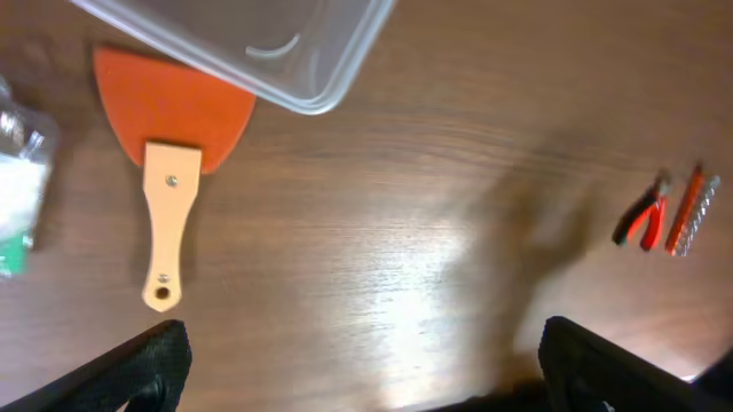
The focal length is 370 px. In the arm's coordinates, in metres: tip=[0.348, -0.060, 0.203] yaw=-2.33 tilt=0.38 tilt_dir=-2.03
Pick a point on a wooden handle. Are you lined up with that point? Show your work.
Wooden handle: pixel (172, 160)
Where the gripper would land: (266, 161)
Gap right in the image ≈ -0.063 m
Gap up in the image ≈ 0.008 m
Image right, in the arm's axes = (cos(yaw), sin(yaw)) = (cos(-2.33), sin(-2.33)) = (-0.688, -0.725)
Image up, in the arm's axes = (-sin(yaw), cos(yaw)) = (0.725, -0.688)
Move = gap right * image right + gap up * image up = -0.063 * (-0.688, -0.725) + 0.008 * (0.725, -0.688) = (0.049, 0.040) m
Goal = tip + move = (0.348, -0.060) + (0.049, 0.040) = (0.397, -0.020) m
Distance to move = sqrt(0.049^2 + 0.040^2) = 0.063 m
Lined up (within 0.02 m)? 0.063 >= 0.02, so no
